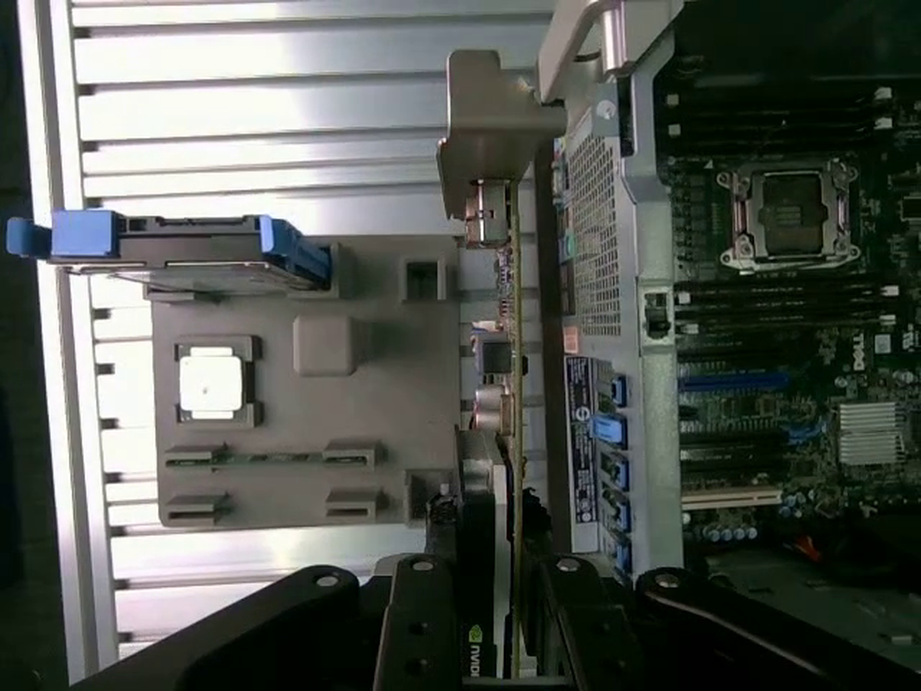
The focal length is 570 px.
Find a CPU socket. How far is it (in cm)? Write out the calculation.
Position in the image: (792, 208)
Edge pixels: (733, 219), (848, 213)
Span in pixels = sqrt((848 - 733)^2 + (219 - 213)^2) = 115 px
Physical span ≈ 8.4 cm
Depth = focal length * physical span / span in pixels = 570 * 8.4 / 115 = 41.6 cm
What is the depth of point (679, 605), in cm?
9.4
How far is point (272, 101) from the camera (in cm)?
40.7
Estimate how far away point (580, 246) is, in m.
0.345
